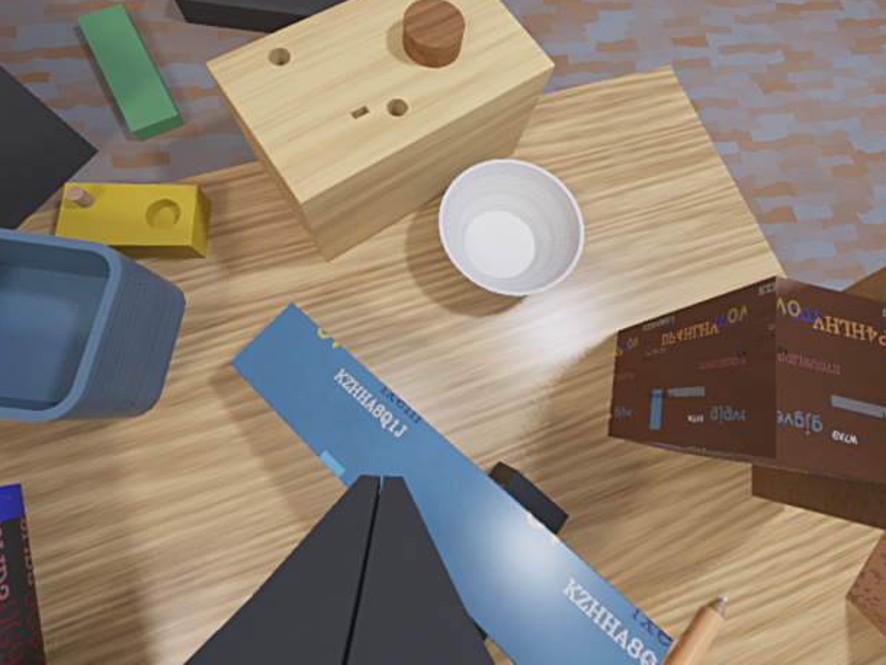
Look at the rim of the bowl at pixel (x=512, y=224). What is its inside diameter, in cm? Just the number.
8
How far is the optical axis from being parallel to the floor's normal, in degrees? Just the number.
13
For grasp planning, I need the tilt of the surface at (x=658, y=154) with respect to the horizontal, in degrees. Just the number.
0
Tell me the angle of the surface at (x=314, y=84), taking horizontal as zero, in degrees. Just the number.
0
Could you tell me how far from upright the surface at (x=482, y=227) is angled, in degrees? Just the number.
90
